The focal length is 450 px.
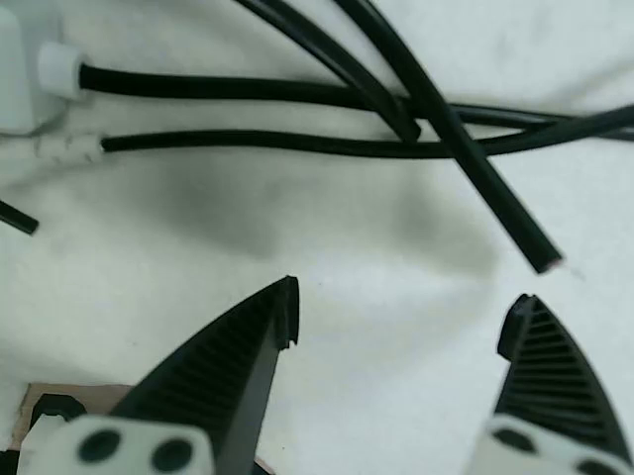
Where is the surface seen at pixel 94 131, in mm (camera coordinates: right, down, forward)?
(-60, -28, 117)

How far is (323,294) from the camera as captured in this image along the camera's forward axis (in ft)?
0.453

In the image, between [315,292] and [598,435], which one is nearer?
[598,435]

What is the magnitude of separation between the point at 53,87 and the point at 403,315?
0.109 meters

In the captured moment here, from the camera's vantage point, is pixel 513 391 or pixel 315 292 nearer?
pixel 513 391

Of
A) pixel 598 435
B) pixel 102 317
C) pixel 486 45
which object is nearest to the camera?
pixel 598 435

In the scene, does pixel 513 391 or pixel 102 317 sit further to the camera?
pixel 102 317

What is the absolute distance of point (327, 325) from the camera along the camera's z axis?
145 millimetres

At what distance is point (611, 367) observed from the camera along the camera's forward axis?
0.458 ft

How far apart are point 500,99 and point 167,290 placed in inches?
4.42

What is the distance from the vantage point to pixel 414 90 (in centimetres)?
9.7

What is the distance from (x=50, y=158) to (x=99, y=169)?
0.045 ft

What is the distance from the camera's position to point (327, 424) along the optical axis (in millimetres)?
171

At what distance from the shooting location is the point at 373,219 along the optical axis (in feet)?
0.399

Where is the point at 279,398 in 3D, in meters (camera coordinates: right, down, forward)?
(-0.017, 0.060, 0.167)

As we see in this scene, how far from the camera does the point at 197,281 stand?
142 mm

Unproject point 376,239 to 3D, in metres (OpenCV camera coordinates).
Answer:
(0.014, 0.001, 0.125)

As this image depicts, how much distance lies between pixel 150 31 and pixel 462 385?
5.47 inches

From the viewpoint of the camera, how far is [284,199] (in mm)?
122

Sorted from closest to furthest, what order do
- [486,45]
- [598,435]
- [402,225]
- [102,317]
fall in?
[598,435], [486,45], [402,225], [102,317]

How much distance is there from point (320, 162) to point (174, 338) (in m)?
0.087

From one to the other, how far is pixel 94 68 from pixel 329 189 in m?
0.062

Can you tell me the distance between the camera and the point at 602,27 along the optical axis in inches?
3.63
